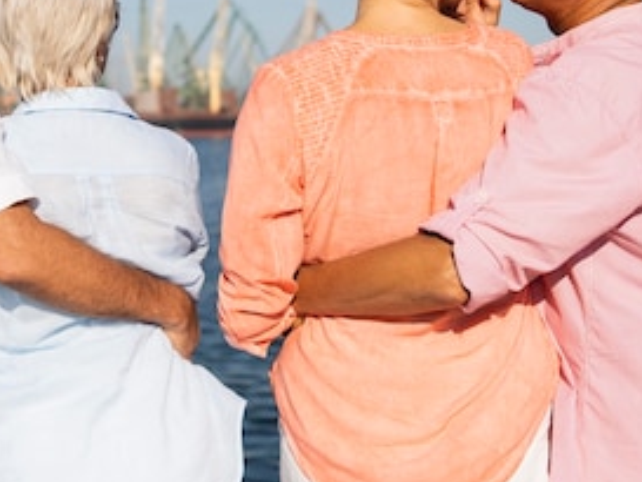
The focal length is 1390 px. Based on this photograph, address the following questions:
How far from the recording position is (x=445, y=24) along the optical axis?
5.56 ft

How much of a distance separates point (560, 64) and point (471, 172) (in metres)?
0.16

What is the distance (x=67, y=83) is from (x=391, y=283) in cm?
45

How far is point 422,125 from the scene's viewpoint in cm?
164

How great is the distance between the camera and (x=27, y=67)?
164 centimetres

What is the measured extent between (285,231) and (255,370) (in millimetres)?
8972

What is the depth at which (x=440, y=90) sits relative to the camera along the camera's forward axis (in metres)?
1.65

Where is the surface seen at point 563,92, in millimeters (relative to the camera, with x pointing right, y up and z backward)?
(277, 170, -1609)

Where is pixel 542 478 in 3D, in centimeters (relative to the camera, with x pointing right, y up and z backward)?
(27, -29, -173)

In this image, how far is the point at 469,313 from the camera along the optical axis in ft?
5.52

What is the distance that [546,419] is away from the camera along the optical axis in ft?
5.70

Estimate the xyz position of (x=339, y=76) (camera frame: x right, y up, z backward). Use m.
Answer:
(0.02, 0.19, -1.63)

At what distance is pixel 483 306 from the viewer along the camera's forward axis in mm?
1693

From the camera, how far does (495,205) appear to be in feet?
5.19

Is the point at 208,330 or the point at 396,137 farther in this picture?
the point at 208,330

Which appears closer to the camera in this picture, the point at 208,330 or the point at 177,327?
the point at 177,327

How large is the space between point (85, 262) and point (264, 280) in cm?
21

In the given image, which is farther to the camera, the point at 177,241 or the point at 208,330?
the point at 208,330

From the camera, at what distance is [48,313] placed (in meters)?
1.64

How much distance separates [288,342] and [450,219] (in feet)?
0.93

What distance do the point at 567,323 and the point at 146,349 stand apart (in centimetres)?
51
